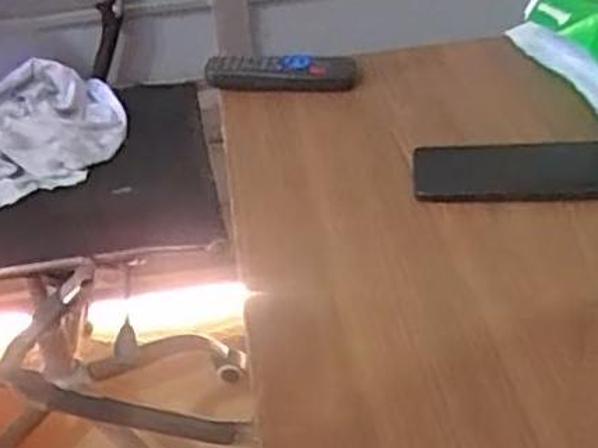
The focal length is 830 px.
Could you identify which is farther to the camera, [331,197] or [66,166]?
[66,166]

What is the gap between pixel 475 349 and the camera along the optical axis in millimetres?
488

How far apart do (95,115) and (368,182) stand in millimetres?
669

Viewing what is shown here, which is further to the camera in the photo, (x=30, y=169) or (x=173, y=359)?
(x=173, y=359)

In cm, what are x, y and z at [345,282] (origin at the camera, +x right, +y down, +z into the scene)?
(3.1, 3.9, 55.0)

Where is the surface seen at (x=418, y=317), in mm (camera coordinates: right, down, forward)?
(73, 57, 512)

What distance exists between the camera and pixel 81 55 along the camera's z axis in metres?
1.300

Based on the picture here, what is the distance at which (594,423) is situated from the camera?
0.443m

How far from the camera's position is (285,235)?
61.1cm

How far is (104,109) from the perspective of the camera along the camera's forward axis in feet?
3.942

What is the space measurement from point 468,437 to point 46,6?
1.039 m

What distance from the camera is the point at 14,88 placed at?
1165 millimetres

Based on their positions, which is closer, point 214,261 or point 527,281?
point 527,281

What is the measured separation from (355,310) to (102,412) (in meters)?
0.621

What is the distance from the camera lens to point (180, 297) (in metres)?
1.546

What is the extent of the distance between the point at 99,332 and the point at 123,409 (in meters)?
0.590

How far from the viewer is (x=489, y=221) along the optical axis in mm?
610

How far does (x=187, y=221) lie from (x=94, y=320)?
70.4cm

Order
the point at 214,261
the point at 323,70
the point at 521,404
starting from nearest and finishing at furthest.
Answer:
the point at 521,404, the point at 323,70, the point at 214,261

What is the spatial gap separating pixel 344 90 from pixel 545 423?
0.436 metres

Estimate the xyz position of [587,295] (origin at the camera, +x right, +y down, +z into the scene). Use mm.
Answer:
(174, 43, 515)

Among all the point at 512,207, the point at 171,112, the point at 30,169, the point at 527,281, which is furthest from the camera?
the point at 171,112

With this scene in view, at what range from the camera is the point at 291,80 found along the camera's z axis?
30.49 inches
